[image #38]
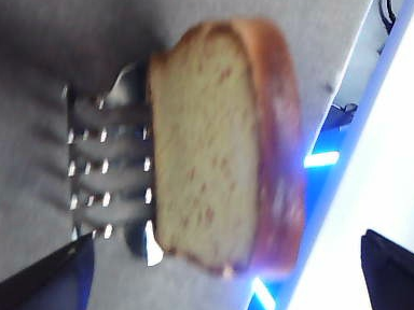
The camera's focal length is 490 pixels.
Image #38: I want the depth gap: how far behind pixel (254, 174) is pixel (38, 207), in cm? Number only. 12.3
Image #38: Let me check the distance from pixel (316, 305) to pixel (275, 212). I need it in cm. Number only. 18.3
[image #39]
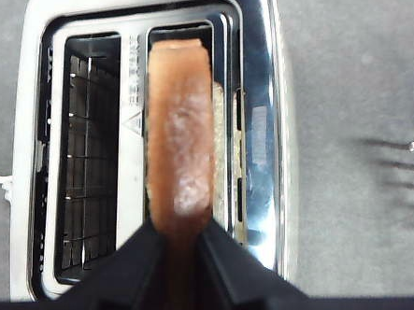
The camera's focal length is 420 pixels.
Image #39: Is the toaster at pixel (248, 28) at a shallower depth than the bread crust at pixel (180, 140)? No.
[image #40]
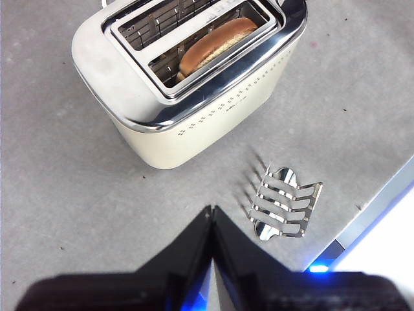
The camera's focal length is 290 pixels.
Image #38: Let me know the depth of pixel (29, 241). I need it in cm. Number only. 29.2
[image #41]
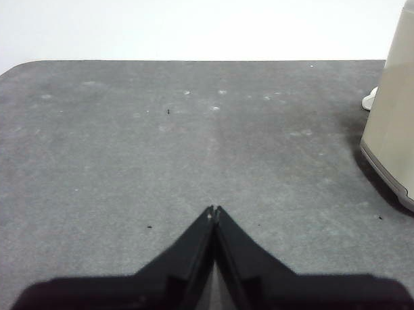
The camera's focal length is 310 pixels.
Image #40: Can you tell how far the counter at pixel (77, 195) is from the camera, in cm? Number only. 43.6
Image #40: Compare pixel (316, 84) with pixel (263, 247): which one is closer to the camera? pixel (263, 247)
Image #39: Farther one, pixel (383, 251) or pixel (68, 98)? pixel (383, 251)
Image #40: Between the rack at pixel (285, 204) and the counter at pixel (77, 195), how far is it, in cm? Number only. 31.1
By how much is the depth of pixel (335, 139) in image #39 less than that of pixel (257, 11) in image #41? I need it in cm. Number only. 29.3
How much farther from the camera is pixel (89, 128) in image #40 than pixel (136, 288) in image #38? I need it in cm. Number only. 16.3
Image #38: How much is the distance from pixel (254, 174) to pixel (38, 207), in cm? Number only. 17.0
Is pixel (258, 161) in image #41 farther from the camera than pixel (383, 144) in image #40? No.
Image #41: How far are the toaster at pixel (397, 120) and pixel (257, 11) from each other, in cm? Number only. 48.1
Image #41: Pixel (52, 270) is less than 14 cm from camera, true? No.
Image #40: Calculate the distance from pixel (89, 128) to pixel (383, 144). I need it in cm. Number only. 47.8
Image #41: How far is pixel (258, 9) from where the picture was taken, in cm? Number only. 67.1
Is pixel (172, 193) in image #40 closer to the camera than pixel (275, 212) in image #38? No.
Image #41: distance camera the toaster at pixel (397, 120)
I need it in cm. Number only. 29.1
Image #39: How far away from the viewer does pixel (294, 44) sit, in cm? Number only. 39.3
